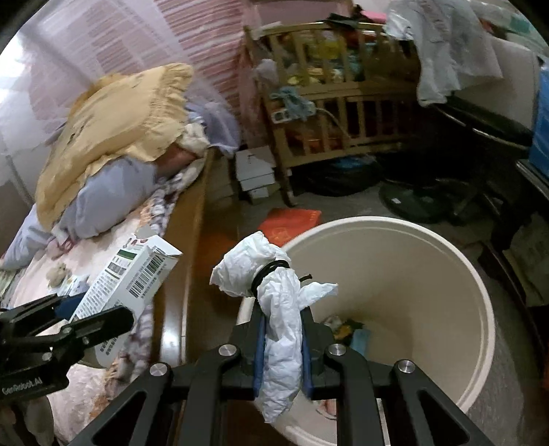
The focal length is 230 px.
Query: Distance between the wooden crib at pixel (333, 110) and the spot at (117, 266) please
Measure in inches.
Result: roughly 37 inches
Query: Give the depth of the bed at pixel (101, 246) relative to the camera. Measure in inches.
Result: roughly 17 inches
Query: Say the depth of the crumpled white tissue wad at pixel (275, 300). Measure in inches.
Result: roughly 4 inches
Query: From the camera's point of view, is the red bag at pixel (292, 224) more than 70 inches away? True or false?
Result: false
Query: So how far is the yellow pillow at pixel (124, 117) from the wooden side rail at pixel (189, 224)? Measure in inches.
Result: roughly 12 inches
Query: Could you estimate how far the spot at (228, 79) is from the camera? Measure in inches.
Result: roughly 49 inches
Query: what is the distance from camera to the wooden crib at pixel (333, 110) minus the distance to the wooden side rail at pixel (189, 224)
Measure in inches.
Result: roughly 19 inches
